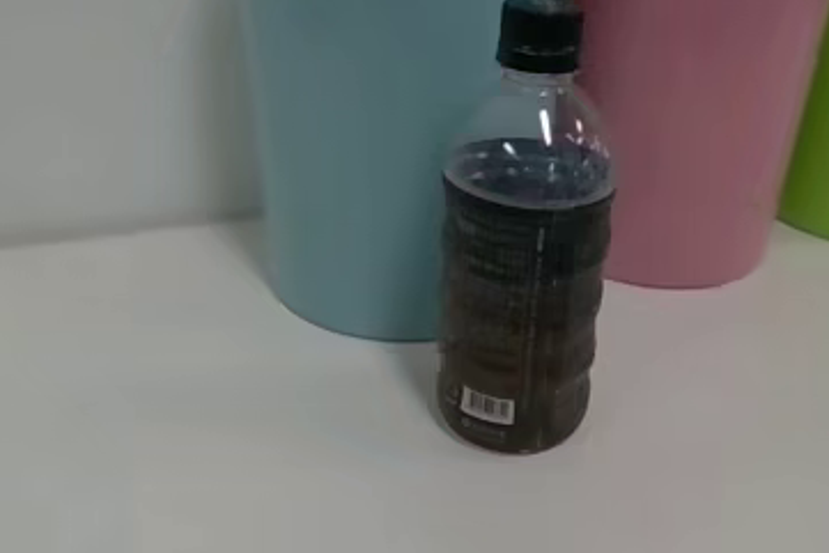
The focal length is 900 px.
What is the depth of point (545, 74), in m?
0.321
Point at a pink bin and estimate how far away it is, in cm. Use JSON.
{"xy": [713, 44], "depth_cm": 45.0}
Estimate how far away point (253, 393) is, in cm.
41.8
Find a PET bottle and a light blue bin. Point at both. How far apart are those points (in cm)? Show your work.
PET bottle: at (522, 283), depth ≈ 34.6 cm
Light blue bin: at (386, 56), depth ≈ 38.1 cm
Gap in the image plane ≈ 11.5 cm
Depth gap = 38.1 − 34.6 = 3.5 cm
Straight-line distance = √(gap in the image plane² + depth gap²) = √(11.5² + 3.5²) = 12.0 cm
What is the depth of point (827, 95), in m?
0.560
